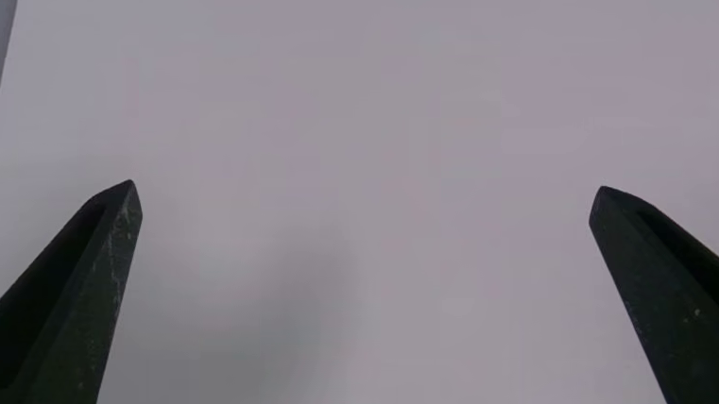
Operator: which is nearer, the surface at (578, 116) or the surface at (54, 332)
Tell me briefly.
Robot: Closer: the surface at (54, 332)
Operator: Give me the range from the camera to the surface at (306, 345). I need it in cm. Tell me briefly.
Robot: Somewhere near 27.1 centimetres.
Operator: Depth order question: does the surface at (161, 2) come after the surface at (399, 402) going away from the camera? True or false?
Robot: True
